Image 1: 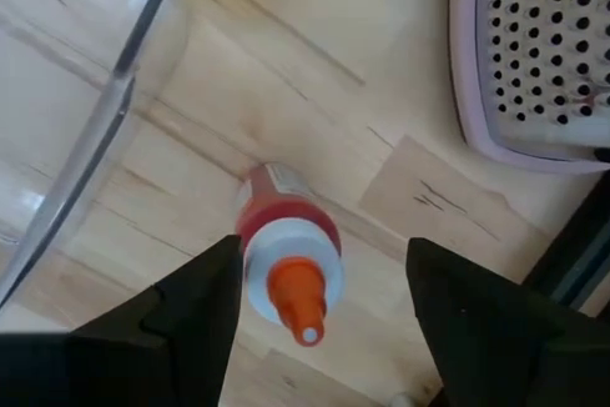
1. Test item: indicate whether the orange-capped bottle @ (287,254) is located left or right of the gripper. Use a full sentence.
The lateral correction needed for the orange-capped bottle @ (287,254) is to the left.
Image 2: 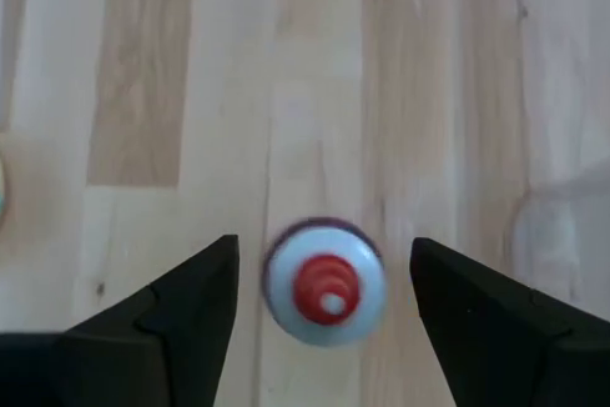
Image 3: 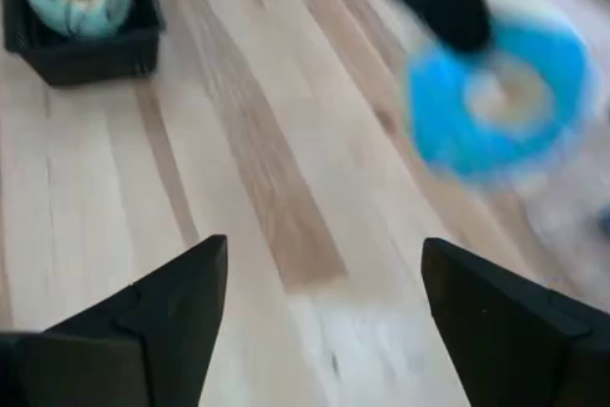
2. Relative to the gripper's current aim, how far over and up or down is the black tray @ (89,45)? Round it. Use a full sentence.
Relative to where the gripper currently aims, the black tray @ (89,45) lies 16 cm left and 5 cm up.
